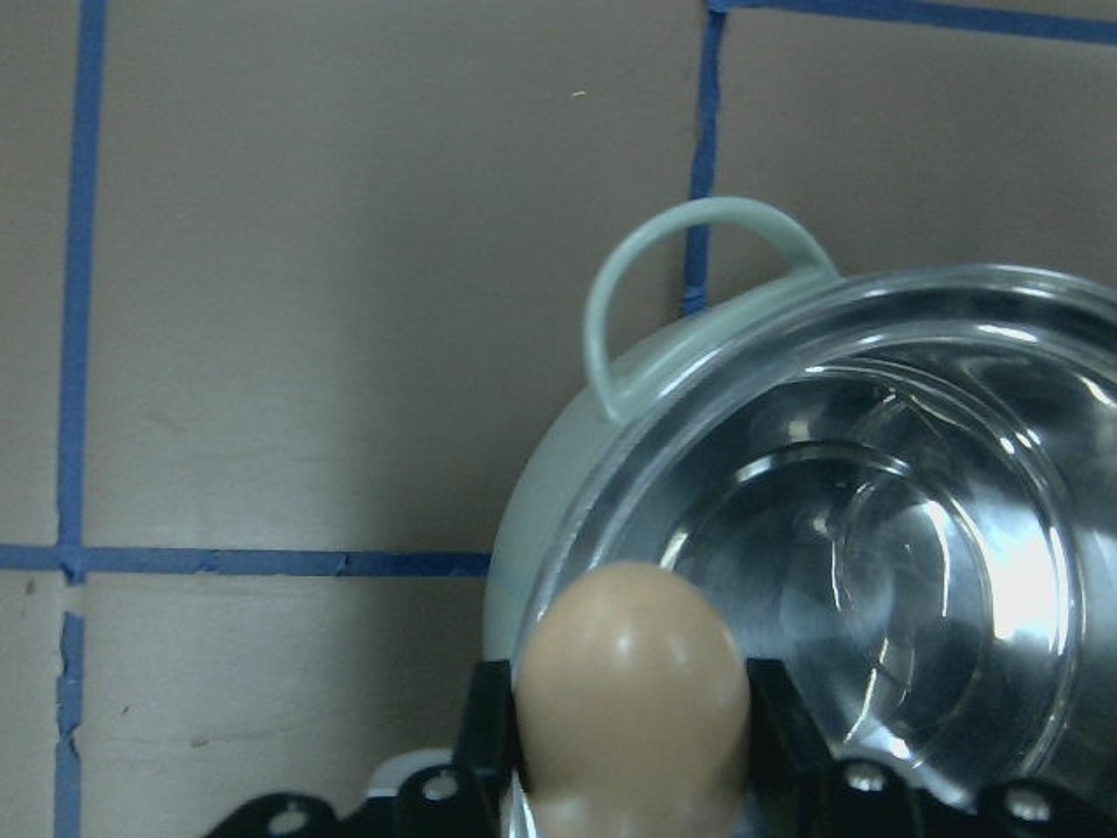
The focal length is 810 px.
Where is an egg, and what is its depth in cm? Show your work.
Position in the image: (630, 680)
Opposite edges: (515, 700), (749, 700)
Apparent size = 749 - 515 = 234 px
True size: about 3.9 cm
Distance from the camera = focal length * true size / apparent size = 810 * 3.9 / 234 = 13.5 cm
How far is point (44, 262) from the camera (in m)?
0.313
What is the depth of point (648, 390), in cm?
20.7
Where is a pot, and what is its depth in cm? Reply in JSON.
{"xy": [870, 461], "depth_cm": 29.9}
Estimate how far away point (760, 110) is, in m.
0.336
